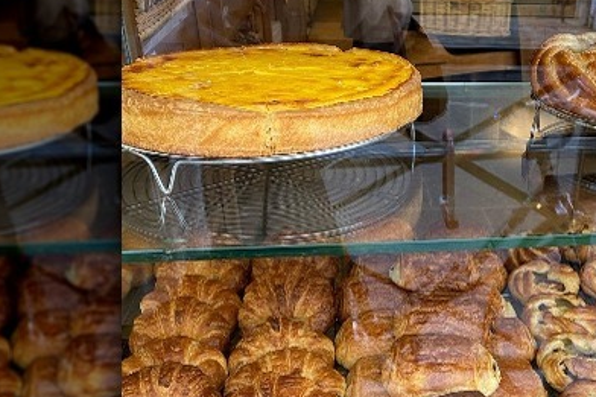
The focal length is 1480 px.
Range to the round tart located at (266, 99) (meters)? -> 1.127
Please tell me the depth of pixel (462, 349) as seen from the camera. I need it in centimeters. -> 133.9
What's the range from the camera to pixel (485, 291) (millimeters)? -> 1413
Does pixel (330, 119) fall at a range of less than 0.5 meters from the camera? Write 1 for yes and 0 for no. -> 0
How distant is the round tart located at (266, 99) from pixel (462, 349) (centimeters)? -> 33.4
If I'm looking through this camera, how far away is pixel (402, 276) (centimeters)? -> 140.2
